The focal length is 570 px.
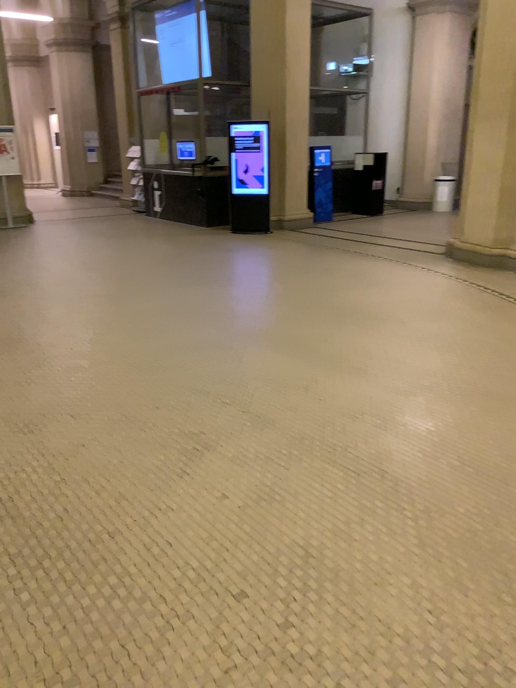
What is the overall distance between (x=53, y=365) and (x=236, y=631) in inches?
107

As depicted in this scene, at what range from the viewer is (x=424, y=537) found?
7.41 feet

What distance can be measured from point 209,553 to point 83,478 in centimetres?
82

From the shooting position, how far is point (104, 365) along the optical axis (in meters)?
4.04

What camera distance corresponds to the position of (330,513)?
95.0 inches

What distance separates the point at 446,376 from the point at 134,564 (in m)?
2.46

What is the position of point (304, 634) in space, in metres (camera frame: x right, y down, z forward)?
(0.15, 0.95, 1.82)

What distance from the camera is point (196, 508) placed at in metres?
2.45

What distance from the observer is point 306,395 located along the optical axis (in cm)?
353

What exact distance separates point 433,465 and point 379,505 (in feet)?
1.49

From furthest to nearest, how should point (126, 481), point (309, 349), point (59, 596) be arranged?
point (309, 349) → point (126, 481) → point (59, 596)

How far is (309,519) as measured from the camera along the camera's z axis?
2.38 m

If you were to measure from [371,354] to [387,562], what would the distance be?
2.18m

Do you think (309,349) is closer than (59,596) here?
No

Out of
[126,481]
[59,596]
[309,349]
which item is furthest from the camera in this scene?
[309,349]

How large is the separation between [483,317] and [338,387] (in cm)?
201

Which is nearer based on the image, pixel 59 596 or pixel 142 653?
pixel 142 653

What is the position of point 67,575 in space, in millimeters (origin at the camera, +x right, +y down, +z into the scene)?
(-691, 869, 2076)

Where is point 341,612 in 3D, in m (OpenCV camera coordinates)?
(0.28, 0.92, 1.90)

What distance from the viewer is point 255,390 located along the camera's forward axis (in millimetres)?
3611

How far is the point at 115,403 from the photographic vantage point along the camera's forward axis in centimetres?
345

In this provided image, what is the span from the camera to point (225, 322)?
4.88 metres
